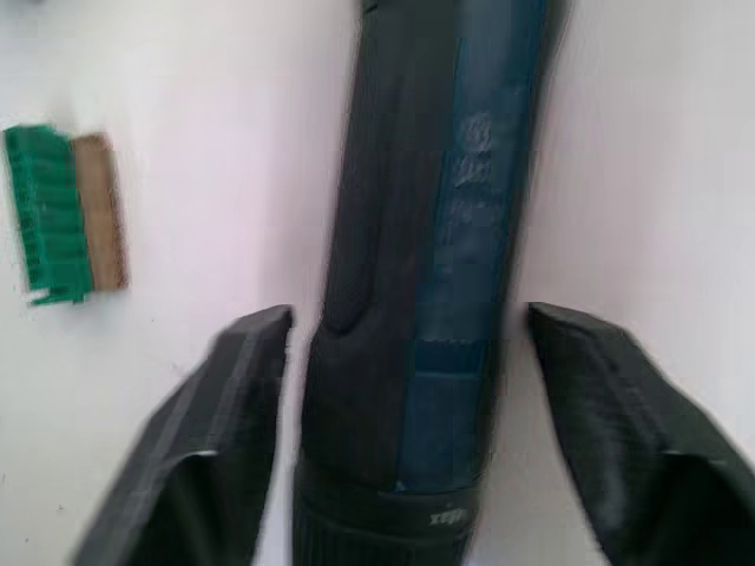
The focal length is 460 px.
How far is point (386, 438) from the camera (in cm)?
8.1
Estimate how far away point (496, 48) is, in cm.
7.4
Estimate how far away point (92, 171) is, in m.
0.133
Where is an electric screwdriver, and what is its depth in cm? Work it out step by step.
Position in the image: (399, 407)
Opposite edges: (328, 270), (505, 294)
Size in pixels = √((505 - 328)² + (294 - 270)²) = 179 px
True size ≈ 3.3 cm
Depth = focal length × true size / size in pixels = 460 × 3.3 / 179 = 8.5 cm
